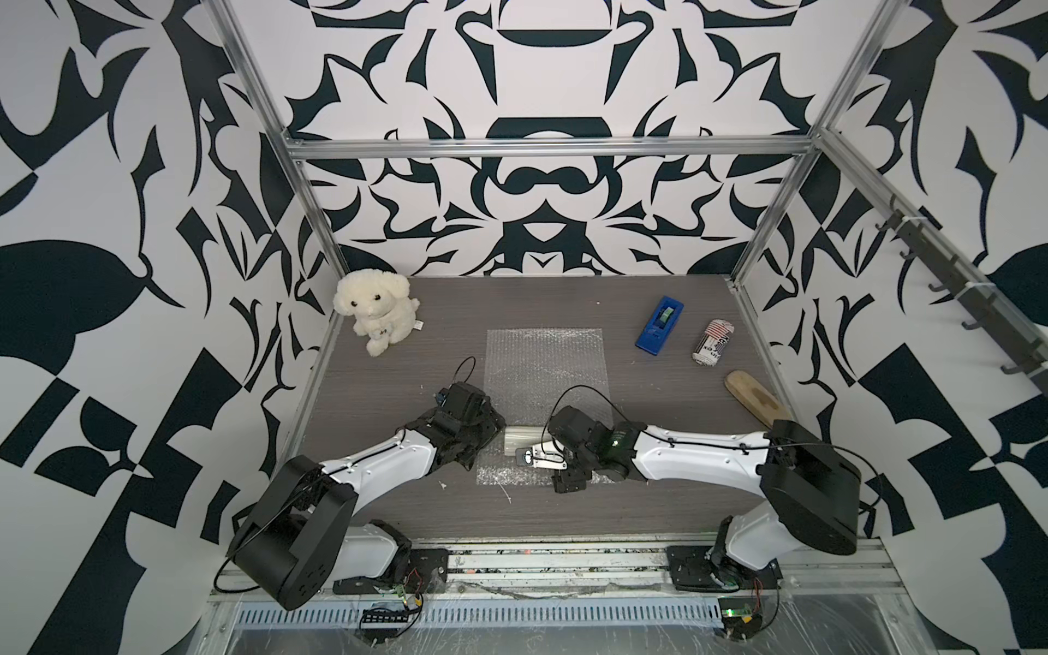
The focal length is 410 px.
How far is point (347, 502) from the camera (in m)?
0.440
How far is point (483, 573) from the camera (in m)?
0.764
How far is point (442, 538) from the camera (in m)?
0.798
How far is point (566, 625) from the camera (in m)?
0.707
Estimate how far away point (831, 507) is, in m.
0.445
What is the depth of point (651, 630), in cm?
70.3
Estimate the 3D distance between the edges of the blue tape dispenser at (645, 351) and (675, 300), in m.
0.155
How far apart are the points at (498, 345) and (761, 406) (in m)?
0.634
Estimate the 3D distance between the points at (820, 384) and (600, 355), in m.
0.499
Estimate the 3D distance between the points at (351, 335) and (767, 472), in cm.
97.5
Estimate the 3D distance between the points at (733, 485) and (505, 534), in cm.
47.0
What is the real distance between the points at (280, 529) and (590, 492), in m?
0.586
